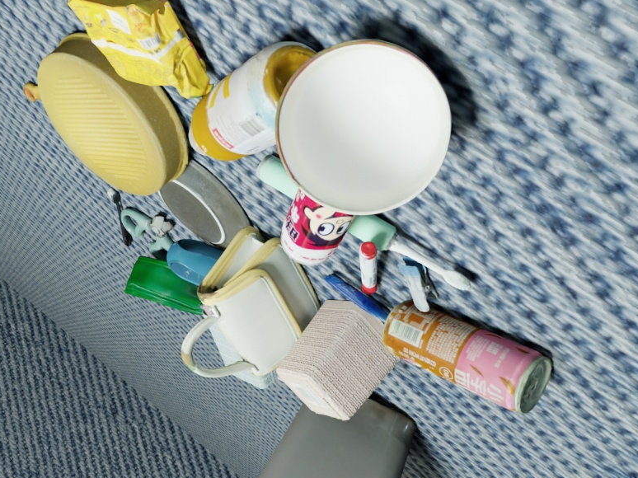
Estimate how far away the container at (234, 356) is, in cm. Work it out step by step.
Edges: (208, 329), (272, 384)
Physical size ≈ 11.3 cm
Size in pixels = √((272 − 208)² + (384 − 329)²) = 84 px
Focal length ≈ 760 px
Depth = focal length × physical size / size in pixels = 760 × 11.3 / 84 = 102.2 cm
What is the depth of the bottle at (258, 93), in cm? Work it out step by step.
Edges: (274, 43), (222, 160)
Physical size ≈ 10.6 cm
Size in pixels = √((274 − 222)² + (160 − 43)²) = 128 px
Depth = focal length × physical size / size in pixels = 760 × 10.6 / 128 = 62.9 cm
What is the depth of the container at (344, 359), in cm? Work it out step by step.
Edges: (374, 316), (302, 403)
Physical size ≈ 13.1 cm
Size in pixels = √((374 − 302)² + (403 − 316)²) = 113 px
Depth = focal length × physical size / size in pixels = 760 × 13.1 / 113 = 88.1 cm
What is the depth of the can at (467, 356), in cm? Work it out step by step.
Edges: (386, 317), (544, 388)
Physical size ≈ 16.2 cm
Size in pixels = √((544 − 386)² + (388 − 317)²) = 173 px
Depth = focal length × physical size / size in pixels = 760 × 16.2 / 173 = 71.2 cm
